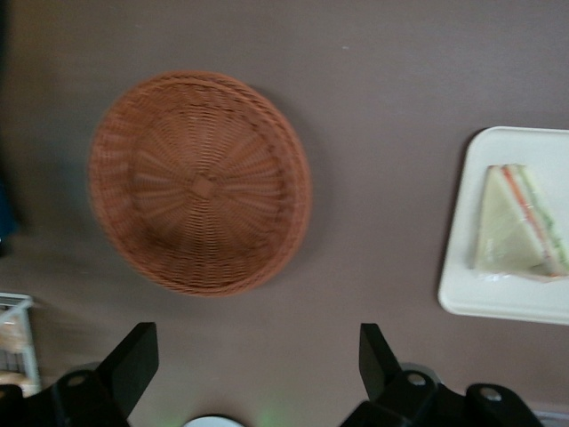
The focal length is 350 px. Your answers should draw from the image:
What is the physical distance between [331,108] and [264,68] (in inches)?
3.89

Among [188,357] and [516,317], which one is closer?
[516,317]

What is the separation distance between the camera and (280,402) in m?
0.592

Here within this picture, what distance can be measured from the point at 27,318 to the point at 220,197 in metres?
0.413

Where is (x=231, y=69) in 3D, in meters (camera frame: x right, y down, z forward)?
(-0.072, -0.192, 0.445)

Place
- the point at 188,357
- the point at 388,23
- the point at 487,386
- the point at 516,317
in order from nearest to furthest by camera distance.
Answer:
the point at 487,386 < the point at 388,23 < the point at 516,317 < the point at 188,357

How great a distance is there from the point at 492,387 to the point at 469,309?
1.520 feet

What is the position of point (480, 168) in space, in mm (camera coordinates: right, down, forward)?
(252, -64, 446)

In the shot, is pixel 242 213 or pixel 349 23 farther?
pixel 242 213

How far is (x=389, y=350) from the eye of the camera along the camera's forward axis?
0.123 m

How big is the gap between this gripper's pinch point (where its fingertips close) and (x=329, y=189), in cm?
33.4

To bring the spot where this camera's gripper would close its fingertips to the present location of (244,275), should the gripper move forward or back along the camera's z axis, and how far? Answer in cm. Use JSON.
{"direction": "forward", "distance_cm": 31.3}

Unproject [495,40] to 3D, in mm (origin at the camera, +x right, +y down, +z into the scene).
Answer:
(248, -211, 407)

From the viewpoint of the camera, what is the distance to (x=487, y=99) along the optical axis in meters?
0.425

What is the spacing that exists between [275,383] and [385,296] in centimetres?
24.3

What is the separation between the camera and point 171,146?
47.0 cm

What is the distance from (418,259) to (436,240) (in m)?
0.036

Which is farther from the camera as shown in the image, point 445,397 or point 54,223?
point 54,223

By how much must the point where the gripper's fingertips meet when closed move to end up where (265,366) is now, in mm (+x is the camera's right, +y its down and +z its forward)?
(-24, 195, 410)

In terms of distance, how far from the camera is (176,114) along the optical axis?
0.453 m

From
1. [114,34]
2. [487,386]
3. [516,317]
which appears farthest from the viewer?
[516,317]

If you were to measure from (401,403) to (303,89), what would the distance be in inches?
16.19

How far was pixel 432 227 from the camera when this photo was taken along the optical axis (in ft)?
1.567

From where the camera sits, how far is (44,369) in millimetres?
621

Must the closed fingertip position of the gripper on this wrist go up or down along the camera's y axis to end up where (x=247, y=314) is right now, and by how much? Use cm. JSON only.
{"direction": "down", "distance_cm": 10.0}

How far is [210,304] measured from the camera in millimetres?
549

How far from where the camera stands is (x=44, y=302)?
579 mm
